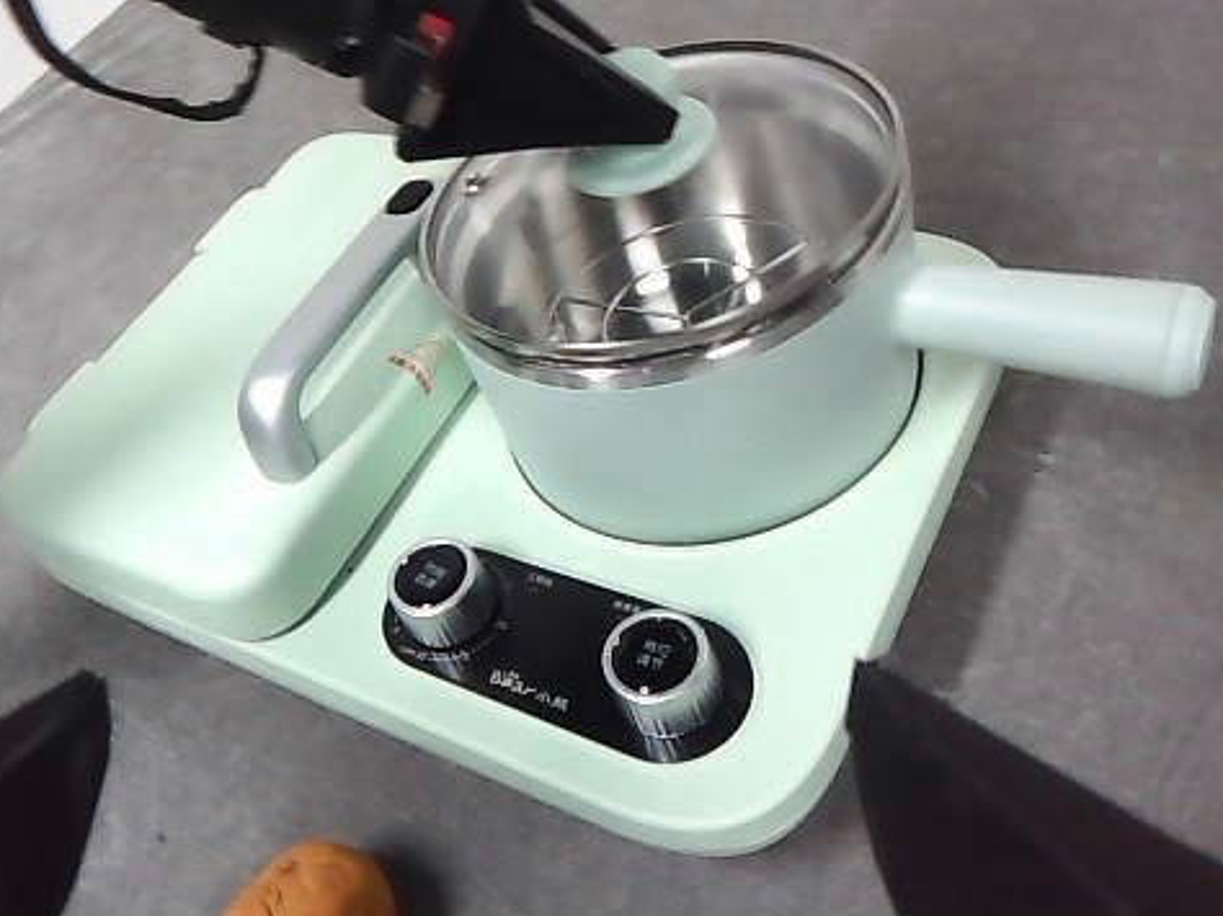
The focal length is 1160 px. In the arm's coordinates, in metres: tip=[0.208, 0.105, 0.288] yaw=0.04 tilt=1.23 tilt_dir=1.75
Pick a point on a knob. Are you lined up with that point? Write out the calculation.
Knob: pixel (659, 664)
Spot straight below the gripper: below the image
Offset right in the image ~ -0.015 m
Offset up in the image ~ 0.138 m
Image right, in the arm's axes = (cos(yaw), sin(yaw)) = (cos(0.04), sin(0.04)) = (0.999, 0.040)
Image up, in the arm's axes = (-sin(yaw), cos(yaw)) = (-0.040, 0.999)
Move = offset right * image right + offset up * image up = -0.015 * (0.999, 0.040) + 0.138 * (-0.040, 0.999) = (-0.021, 0.137) m
Target = tip + move = (0.208, 0.105) + (-0.021, 0.137) = (0.187, 0.242) m
Length of the move = sqrt((-0.021)**2 + 0.137**2) = 0.139 m
Lined up (within 0.02 m)? 0.139 >= 0.02, so no
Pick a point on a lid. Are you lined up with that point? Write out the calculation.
Lid: pixel (540, 303)
Spot straight below the gripper: below the image
Offset right in the image ~ -0.028 m
Offset up in the image ~ 0.252 m
Image right, in the arm's axes = (cos(yaw), sin(yaw)) = (cos(0.04), sin(0.04)) = (0.999, 0.040)
Image up, in the arm's axes = (-sin(yaw), cos(yaw)) = (-0.040, 0.999)
Move = offset right * image right + offset up * image up = -0.028 * (0.999, 0.040) + 0.252 * (-0.040, 0.999) = (-0.038, 0.251) m
Target = tip + move = (0.208, 0.105) + (-0.038, 0.251) = (0.170, 0.356) m
Length of the move = sqrt((-0.038)**2 + 0.251**2) = 0.254 m
Lined up (within 0.02 m)? 0.254 >= 0.02, so no
